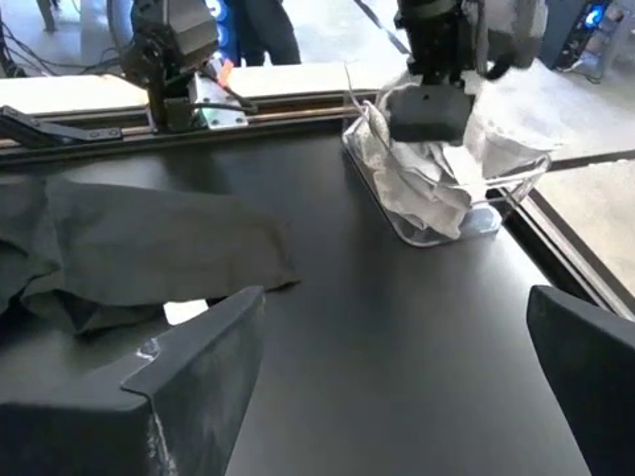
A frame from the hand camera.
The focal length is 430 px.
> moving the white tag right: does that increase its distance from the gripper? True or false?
false
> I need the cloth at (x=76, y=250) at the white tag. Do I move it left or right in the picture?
right
